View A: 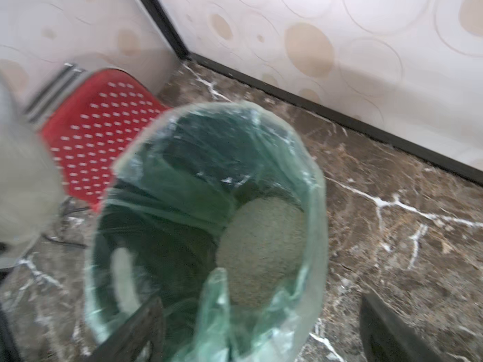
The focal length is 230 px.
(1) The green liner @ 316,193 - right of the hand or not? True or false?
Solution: True
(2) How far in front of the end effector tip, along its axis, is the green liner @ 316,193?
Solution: 3.0 inches
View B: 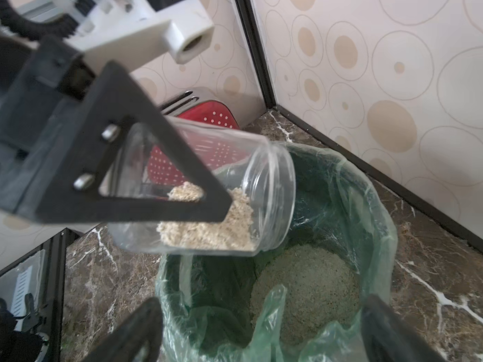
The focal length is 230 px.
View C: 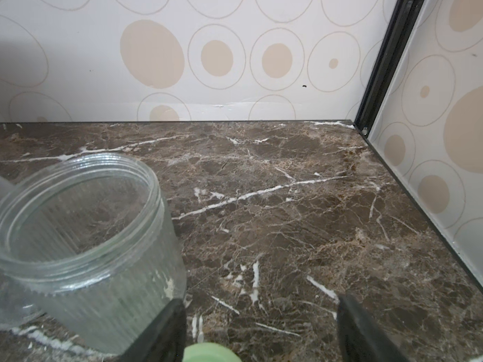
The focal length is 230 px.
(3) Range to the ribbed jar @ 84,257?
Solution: 4.1 inches
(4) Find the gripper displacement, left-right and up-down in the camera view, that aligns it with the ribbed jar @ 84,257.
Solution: Left by 3.1 inches; up by 0.4 inches
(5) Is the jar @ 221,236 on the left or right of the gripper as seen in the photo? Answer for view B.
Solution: Left
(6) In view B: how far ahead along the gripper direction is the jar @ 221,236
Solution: 2.0 inches
